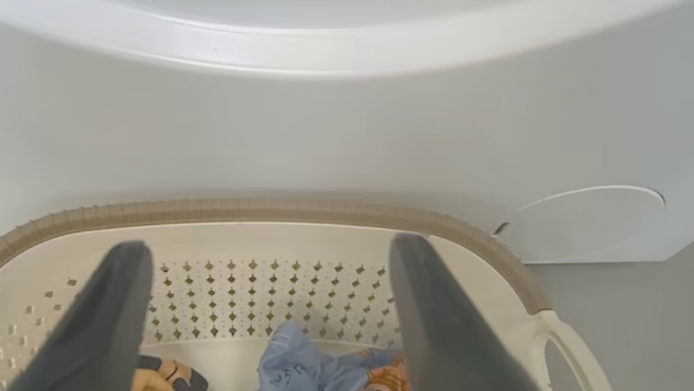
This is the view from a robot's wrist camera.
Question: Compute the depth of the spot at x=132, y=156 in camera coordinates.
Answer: The spot at x=132, y=156 sits about 275 mm away.

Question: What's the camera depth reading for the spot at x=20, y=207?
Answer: Maybe 304 mm.

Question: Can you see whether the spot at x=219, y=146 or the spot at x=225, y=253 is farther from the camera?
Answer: The spot at x=225, y=253 is deeper.

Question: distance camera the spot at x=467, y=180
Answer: Depth: 331 mm.

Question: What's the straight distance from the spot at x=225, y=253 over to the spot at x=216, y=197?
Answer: Best guess: 33 mm.

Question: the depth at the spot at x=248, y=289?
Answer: Roughly 353 mm from the viewpoint.

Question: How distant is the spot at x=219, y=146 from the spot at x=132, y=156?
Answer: That's roughly 41 mm.

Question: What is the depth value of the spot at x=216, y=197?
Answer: Estimated at 314 mm.

